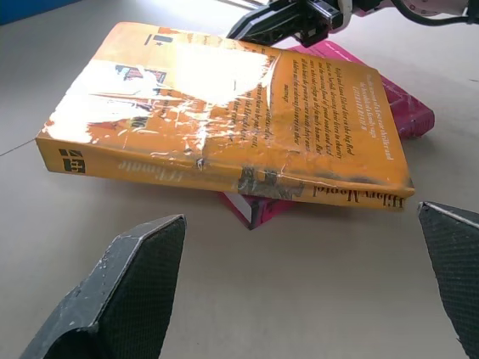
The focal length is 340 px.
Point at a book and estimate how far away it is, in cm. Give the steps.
Location: (228, 128)
Edges: (65, 93), (398, 135)
Apparent size = √((398 − 65)² + (135 − 93)²) = 336 px
Physical size ≈ 22.1 cm
Depth = focal length × physical size / apparent size = 340 × 22.1 / 336 = 22.4 cm
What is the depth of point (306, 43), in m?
0.300
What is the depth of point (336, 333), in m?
0.191
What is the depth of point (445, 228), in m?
0.088
